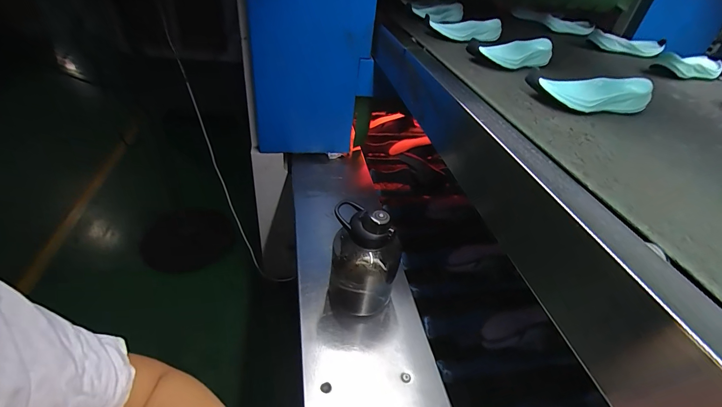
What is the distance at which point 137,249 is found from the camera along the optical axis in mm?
1933

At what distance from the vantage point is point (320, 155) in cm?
110.9

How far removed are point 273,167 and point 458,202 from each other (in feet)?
1.966

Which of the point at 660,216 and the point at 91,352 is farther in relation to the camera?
the point at 660,216

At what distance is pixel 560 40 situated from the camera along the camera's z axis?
104.0 cm

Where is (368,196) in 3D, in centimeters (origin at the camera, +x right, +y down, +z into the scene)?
(2.5, -2.4, 111.2)

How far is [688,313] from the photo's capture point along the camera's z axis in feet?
0.713

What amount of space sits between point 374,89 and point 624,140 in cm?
73.0

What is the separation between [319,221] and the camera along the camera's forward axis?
0.902 m

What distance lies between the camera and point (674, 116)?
21.36 inches

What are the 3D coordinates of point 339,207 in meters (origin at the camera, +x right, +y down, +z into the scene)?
(-0.038, 0.006, 0.601)

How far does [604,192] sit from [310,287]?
0.553m

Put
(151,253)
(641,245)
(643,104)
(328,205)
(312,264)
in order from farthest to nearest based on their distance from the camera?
(151,253)
(328,205)
(312,264)
(643,104)
(641,245)

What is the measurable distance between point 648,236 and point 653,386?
365mm

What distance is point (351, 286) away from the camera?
67.6cm

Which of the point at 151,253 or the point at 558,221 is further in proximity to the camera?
the point at 151,253

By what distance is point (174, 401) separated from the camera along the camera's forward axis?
299 mm

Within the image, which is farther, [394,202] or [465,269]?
[394,202]

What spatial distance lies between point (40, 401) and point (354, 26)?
3.280 feet

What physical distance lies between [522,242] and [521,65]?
1.119 ft

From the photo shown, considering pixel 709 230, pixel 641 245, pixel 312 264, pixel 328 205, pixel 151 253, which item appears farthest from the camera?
pixel 151 253

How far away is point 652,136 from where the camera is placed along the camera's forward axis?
46.4 centimetres

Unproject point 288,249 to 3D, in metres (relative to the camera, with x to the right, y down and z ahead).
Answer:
(-0.291, 0.182, 1.347)
